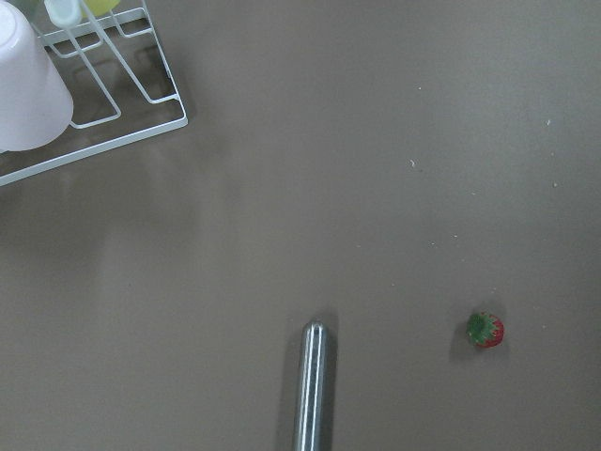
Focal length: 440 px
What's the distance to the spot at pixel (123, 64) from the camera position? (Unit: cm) 36.3 cm
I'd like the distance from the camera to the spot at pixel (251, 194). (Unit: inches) 16.7 in
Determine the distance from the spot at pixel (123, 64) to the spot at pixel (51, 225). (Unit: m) 0.160 m
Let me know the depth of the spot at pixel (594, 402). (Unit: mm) 412 mm
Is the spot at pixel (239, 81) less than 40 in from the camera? yes
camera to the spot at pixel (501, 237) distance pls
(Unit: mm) 441 mm
